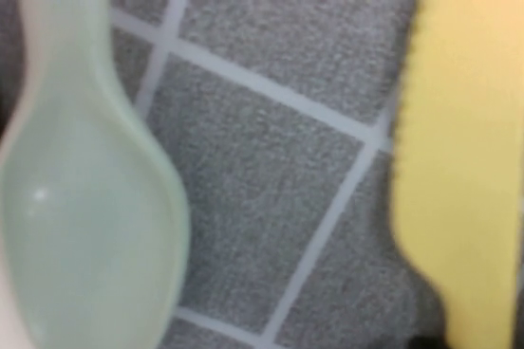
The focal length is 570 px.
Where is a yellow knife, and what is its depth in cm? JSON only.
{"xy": [469, 190], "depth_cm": 10.1}
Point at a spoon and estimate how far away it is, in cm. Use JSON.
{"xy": [90, 257], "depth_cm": 10.7}
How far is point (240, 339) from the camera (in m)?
0.121
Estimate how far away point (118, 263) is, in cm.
10.7
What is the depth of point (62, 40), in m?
0.093
